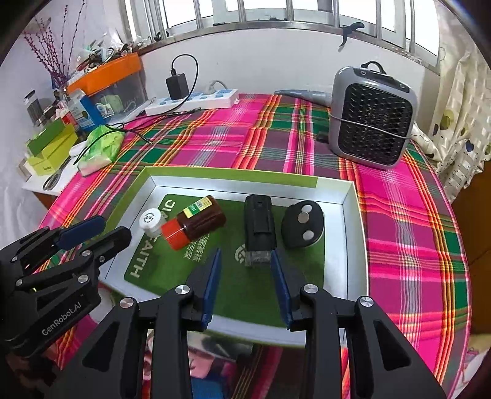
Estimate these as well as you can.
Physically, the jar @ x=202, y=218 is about 0.055 meters in length.
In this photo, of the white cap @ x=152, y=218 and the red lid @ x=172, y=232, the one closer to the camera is the red lid.
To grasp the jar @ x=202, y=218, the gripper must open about 0.029 meters.
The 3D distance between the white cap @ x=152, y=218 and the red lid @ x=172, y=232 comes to 0.042 meters.
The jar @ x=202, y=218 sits 0.161 meters from the camera.
